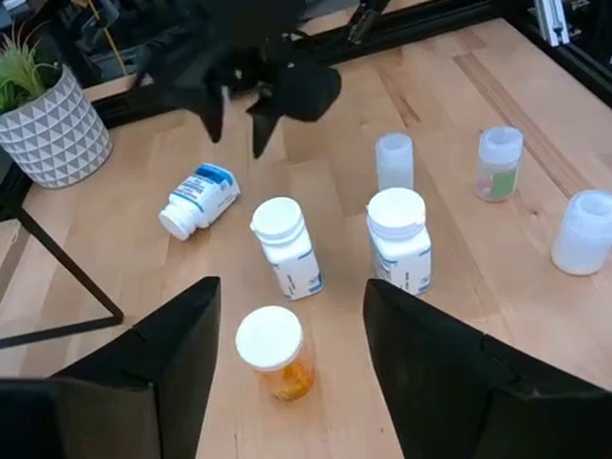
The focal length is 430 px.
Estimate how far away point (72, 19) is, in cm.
250.9
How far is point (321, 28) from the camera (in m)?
0.693
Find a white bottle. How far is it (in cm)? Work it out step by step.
Position in the image: (276, 226)
Endpoints: (267, 258), (309, 238)
Size in the image = √((309 − 267)² + (258 − 238)²) = 47 px
True size ≈ 3.6 cm
Distance from the camera = focal length × true size / size in the image = 430 × 3.6 / 47 = 32.9 cm
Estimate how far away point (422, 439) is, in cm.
7.7
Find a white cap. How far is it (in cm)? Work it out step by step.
Position in the image: (268, 337)
Endpoints: (235, 338), (302, 338)
Size in the image = 302 − 235 = 67 px
True size ≈ 4.5 cm
Distance from the camera = focal length × true size / size in the image = 430 × 4.5 / 67 = 28.9 cm
